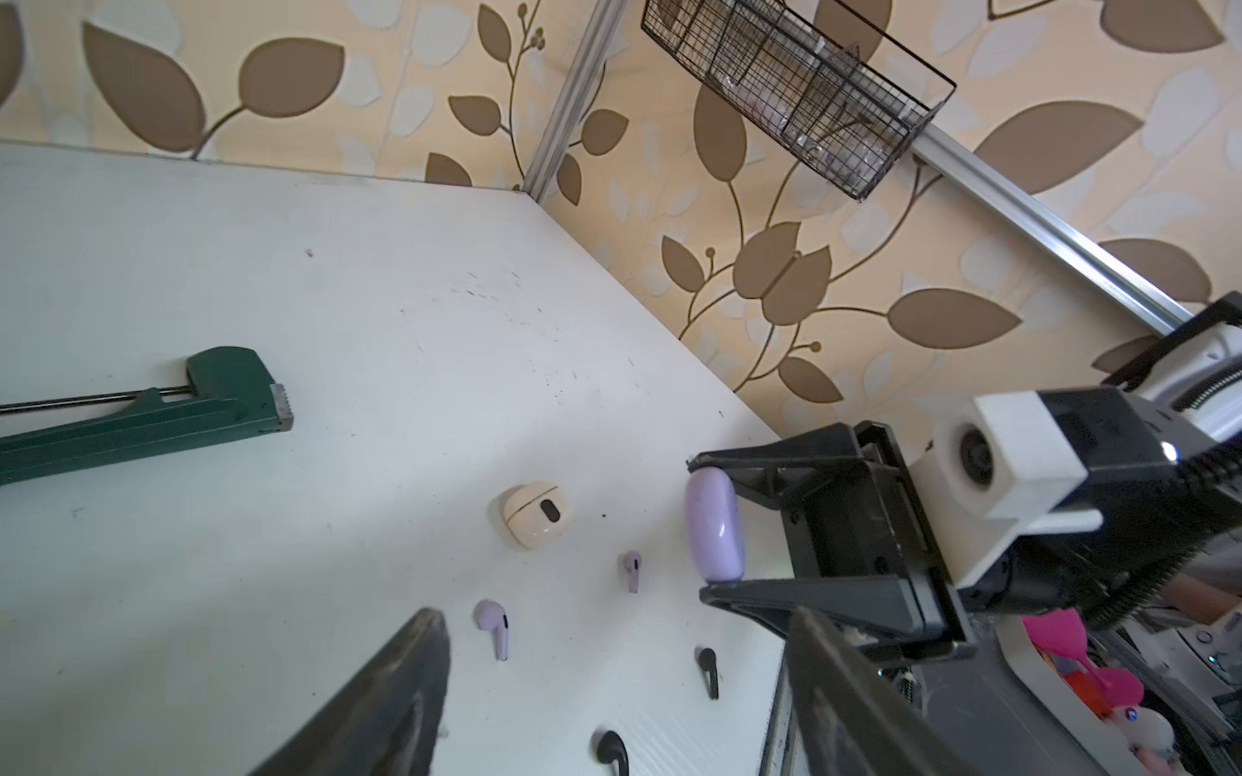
Input: Can the hand, opened 9.9cm, get around the cream oval plastic charging case @ <537, 513>?
Output: Yes
Input: The round lilac case @ <713, 524> — how wide is it in reality? Tell me briefly.
Output: Close to 2.4cm.
Input: I need to know which is nearer the camera, the cream oval plastic charging case @ <537, 513> or the round lilac case @ <713, 524>. Tell me briefly.
Output: The round lilac case, by the look of it.
Input: Calculate the distance from the cream oval plastic charging case @ <537, 513> to the round lilac case @ <713, 524>. Answer in a sentence.
Output: They're about 17.4cm apart.
